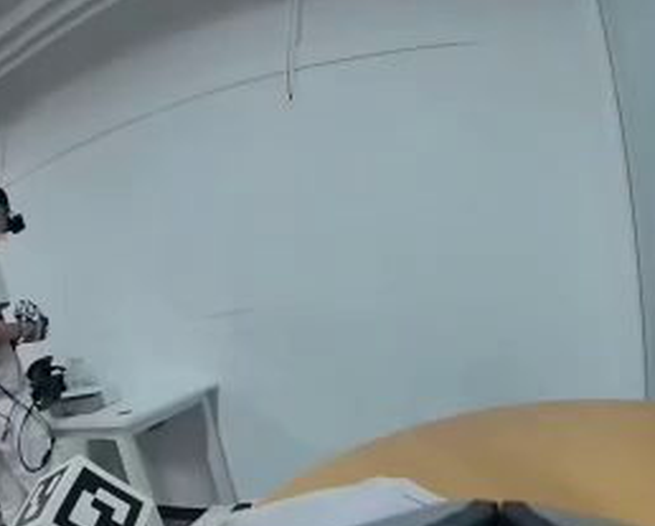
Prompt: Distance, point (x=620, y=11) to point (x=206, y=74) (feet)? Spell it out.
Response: Seven feet.

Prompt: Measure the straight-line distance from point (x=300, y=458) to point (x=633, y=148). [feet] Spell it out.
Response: Seven feet.

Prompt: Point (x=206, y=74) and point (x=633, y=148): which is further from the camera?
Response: Point (x=206, y=74).

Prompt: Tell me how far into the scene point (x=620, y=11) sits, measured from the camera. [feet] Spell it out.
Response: Three feet.

